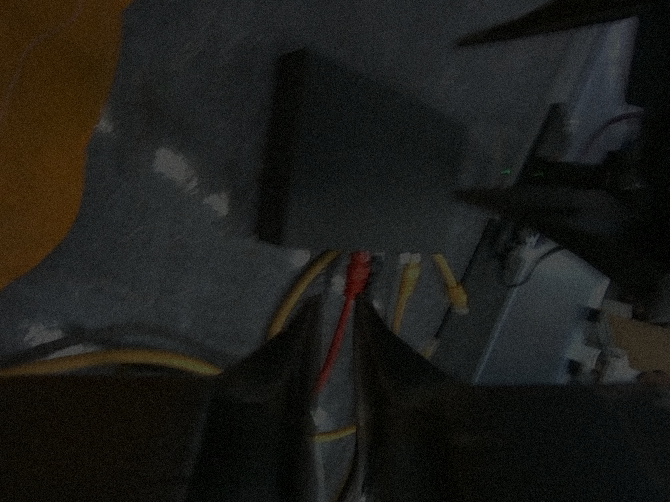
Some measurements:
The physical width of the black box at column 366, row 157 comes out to 10 centimetres.
